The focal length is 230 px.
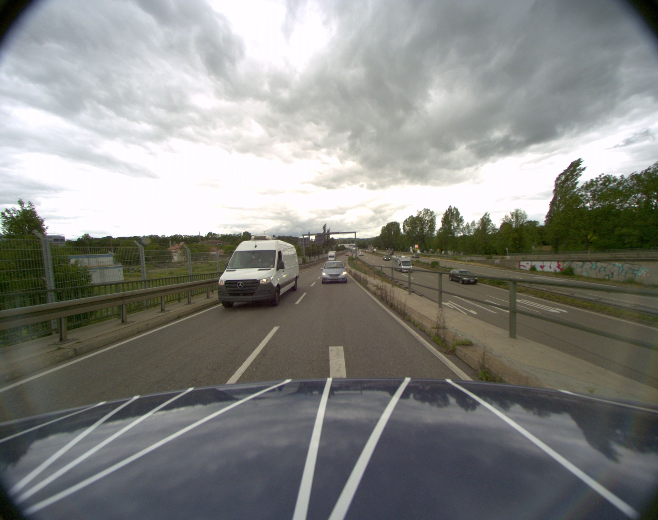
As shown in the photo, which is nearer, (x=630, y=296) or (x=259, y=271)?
(x=259, y=271)

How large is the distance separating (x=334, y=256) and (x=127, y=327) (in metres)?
67.9

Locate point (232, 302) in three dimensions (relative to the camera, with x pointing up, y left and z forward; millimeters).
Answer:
(-1312, 3193, 7534)

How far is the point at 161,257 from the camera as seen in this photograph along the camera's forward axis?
8.39 metres

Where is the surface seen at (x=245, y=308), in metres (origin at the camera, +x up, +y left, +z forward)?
(-1.74, 3.17, 8.68)

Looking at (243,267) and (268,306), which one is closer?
(268,306)

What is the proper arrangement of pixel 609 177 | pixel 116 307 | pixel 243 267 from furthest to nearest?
1. pixel 609 177
2. pixel 243 267
3. pixel 116 307

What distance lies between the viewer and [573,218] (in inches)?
1534

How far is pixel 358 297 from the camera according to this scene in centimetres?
1015

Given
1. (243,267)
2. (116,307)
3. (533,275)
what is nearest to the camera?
(116,307)

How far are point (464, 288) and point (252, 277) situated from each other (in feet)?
84.2

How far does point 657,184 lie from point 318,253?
59.8 m

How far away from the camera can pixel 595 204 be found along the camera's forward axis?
132ft

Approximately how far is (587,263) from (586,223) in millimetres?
10795

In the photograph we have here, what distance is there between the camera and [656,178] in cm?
2905

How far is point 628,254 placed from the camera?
31.8 meters

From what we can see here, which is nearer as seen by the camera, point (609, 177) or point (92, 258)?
point (92, 258)

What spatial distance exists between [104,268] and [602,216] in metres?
54.2

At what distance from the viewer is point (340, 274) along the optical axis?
53.1ft

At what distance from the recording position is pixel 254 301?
24.6 feet

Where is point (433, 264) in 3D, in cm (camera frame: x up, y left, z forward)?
(-41, -2045, 4578)

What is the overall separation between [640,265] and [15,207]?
4759 centimetres

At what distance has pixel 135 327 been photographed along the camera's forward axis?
5993mm
